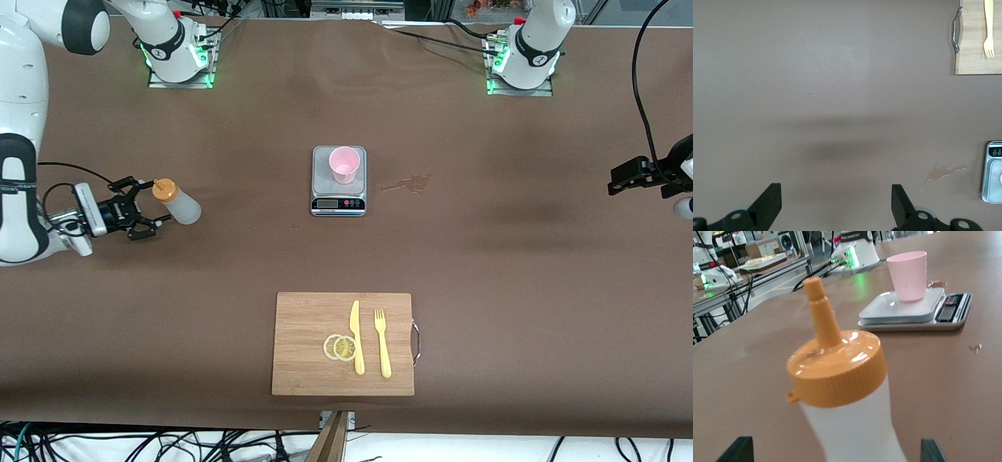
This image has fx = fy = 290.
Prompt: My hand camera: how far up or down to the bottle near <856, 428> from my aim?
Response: Target offset 0.3 in up.

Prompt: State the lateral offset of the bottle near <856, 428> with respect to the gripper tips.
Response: Best guess: 0.4 in to the right.

